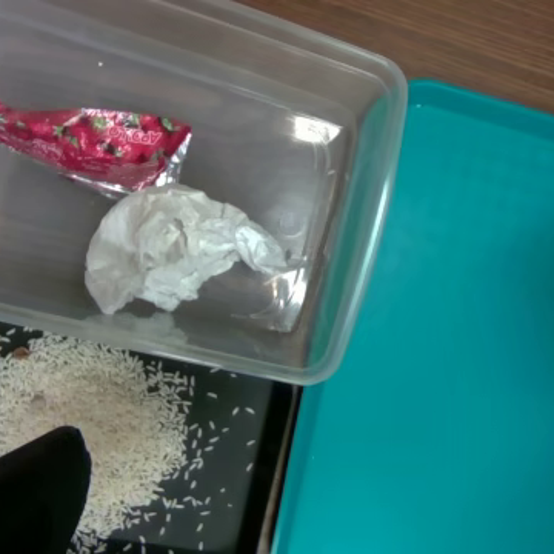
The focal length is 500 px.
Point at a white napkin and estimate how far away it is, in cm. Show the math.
Location: (171, 239)
Endpoints: (85, 275), (247, 218)
Size in pixels = sqrt((247 - 85)**2 + (275 - 218)**2) = 172 px
Actual size ~ 10.6 cm
Depth = focal length * actual size / size in pixels = 500 * 10.6 / 172 = 30.8 cm
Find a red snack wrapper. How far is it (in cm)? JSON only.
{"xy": [117, 151], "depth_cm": 32.7}
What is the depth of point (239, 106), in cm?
35.9
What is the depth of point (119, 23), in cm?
33.1
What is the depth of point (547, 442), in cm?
40.9
